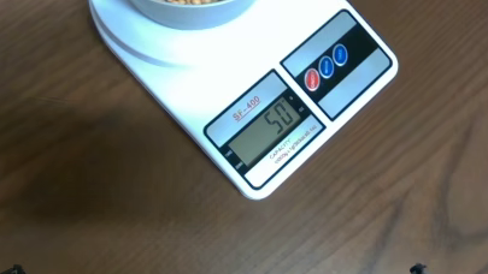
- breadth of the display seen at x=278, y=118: 20 mm
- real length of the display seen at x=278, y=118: 51 mm
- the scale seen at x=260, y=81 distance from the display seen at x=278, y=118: 29 mm
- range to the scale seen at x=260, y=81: 269 mm
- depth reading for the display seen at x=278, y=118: 268 mm
